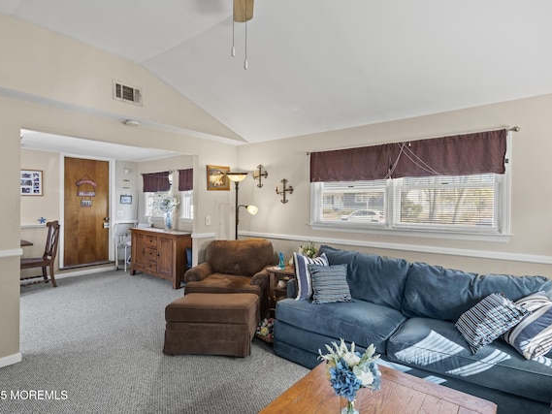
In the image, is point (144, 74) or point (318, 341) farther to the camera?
point (144, 74)

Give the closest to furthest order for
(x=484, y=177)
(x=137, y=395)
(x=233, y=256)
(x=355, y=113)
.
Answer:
(x=137, y=395) < (x=484, y=177) < (x=355, y=113) < (x=233, y=256)

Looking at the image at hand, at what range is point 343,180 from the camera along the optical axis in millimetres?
3756

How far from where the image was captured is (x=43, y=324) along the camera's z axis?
358 centimetres

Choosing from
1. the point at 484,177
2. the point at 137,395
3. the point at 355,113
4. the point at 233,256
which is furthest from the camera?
the point at 233,256

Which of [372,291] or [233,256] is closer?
[372,291]

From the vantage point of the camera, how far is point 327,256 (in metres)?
3.34

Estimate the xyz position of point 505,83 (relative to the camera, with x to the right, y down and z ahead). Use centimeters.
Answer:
(198, -106, 255)

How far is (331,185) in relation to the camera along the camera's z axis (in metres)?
3.99

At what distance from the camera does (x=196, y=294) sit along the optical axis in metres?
3.16

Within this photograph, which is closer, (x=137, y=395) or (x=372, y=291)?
(x=137, y=395)

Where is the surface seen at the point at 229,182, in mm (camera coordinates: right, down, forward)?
(-754, -394, 4913)

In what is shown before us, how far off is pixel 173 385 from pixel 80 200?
4.94m

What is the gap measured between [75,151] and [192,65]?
12.3 ft

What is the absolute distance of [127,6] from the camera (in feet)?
8.03

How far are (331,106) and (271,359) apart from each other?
8.96 ft

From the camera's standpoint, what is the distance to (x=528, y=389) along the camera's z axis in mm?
1771

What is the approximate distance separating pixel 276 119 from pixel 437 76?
194 centimetres

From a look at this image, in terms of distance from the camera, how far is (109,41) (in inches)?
116

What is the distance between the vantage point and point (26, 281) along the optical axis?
5.13m

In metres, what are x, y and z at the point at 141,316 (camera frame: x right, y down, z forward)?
(-1.70, 1.38, 3.83)

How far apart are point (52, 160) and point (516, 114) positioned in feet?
22.7

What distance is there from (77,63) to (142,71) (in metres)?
0.68
